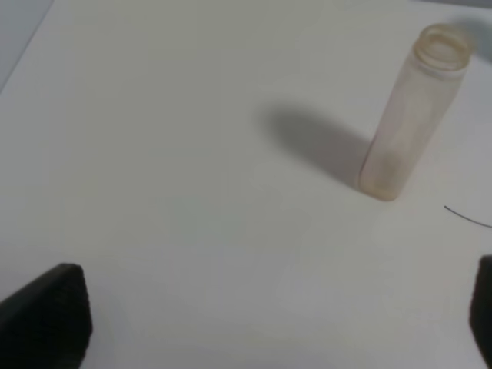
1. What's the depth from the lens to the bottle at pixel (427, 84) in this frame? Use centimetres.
30.7 centimetres
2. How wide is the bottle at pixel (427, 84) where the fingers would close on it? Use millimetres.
39 millimetres
